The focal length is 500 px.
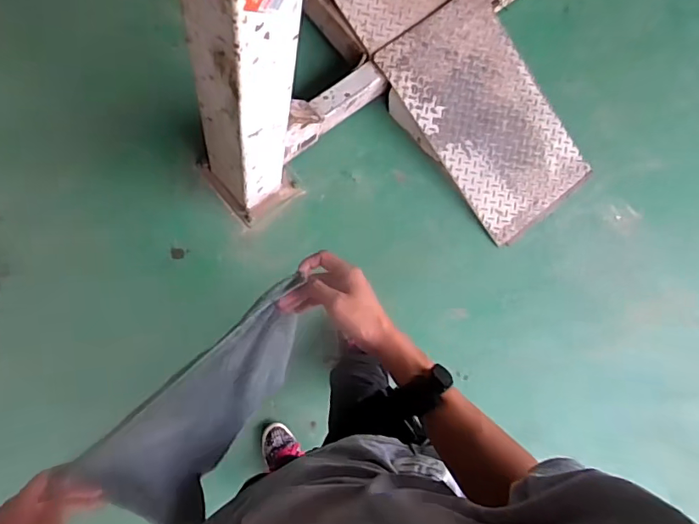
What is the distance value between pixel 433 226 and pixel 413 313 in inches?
13.30

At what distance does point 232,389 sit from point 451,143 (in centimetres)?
141.5

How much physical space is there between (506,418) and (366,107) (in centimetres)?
121.3

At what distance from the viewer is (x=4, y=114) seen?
5.450 ft

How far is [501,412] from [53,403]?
1.534 metres

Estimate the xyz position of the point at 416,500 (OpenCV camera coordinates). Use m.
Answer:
(0.052, 0.188, 0.387)

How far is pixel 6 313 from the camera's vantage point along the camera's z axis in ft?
5.064

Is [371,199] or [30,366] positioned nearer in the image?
[30,366]

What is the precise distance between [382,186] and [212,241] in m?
0.639

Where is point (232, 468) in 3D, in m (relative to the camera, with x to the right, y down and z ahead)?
(-0.357, 0.630, 1.464)

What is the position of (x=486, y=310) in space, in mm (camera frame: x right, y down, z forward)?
(505, 187, 1918)

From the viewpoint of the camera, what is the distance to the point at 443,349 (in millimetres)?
1944

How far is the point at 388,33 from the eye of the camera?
1.850m

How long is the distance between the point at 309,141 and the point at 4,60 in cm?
106.5

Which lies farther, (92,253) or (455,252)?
(455,252)

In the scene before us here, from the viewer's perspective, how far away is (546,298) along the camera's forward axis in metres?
1.846

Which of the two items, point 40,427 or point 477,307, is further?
point 477,307

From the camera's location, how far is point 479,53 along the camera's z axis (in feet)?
6.315

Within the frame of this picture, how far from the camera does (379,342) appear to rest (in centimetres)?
53.3

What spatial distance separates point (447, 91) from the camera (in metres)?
1.871

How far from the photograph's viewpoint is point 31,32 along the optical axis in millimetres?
1727
